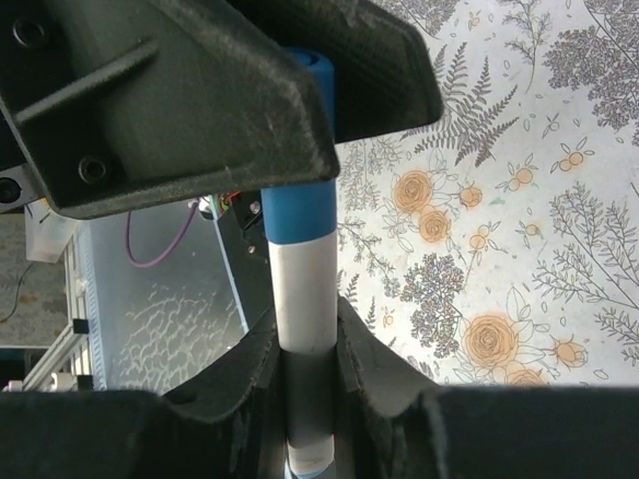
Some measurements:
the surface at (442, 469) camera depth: 1.2 inches
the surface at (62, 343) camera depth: 32.6 inches
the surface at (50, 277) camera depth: 89.9 inches
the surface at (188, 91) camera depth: 2.8 inches
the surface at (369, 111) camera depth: 2.7 inches
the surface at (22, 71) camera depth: 3.9 inches
